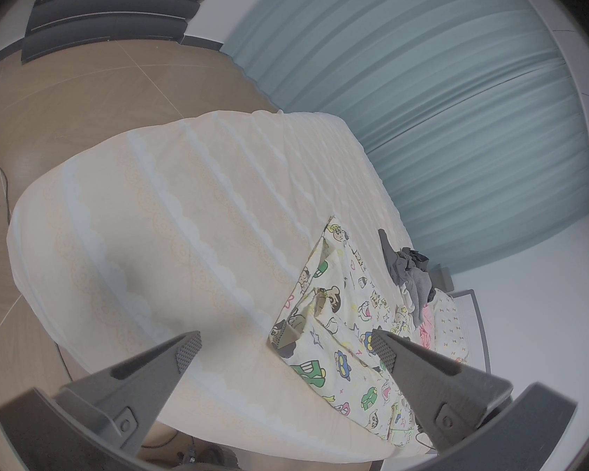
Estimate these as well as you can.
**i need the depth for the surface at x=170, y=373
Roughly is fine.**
2 inches

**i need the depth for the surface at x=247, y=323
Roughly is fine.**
6 inches

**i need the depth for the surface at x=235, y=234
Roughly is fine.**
8 inches

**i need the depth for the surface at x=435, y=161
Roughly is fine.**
48 inches

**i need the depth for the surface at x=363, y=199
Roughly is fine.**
26 inches

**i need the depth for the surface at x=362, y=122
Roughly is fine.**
51 inches

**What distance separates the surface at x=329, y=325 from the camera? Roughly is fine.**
9 inches

